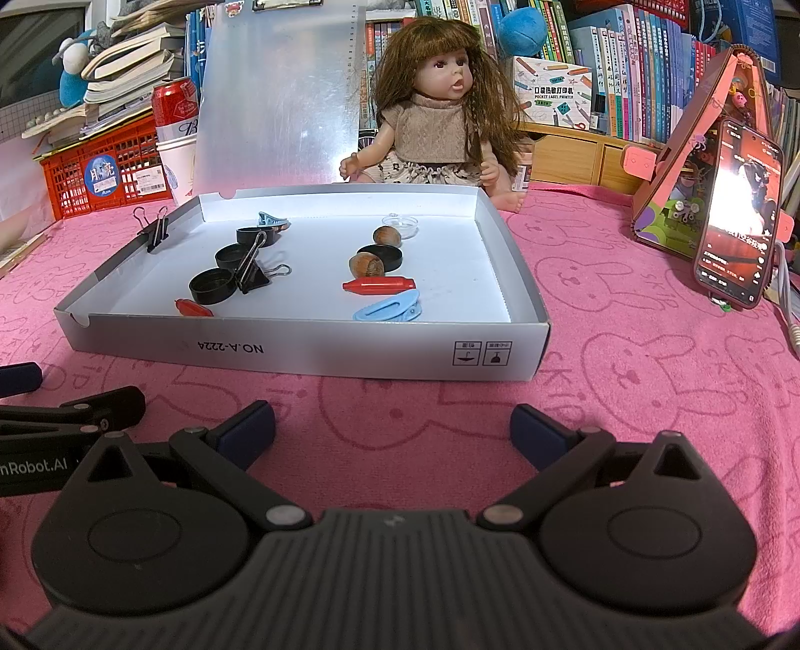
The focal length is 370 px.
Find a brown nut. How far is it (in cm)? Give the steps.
Pixel: (365, 265)
Endpoints: (349, 266), (382, 263)
Span in pixels = √((382 − 349)² + (266 − 263)²) = 33 px
Real span ≈ 2.2 cm
Depth = focal length × real span / span in pixels = 370 × 2.2 / 33 = 24.7 cm
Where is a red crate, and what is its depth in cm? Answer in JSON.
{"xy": [129, 145], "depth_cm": 44.5}
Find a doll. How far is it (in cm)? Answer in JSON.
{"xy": [445, 104], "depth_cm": 36.6}
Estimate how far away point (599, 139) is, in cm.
42.2
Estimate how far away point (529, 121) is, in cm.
43.5
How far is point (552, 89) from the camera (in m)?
0.405
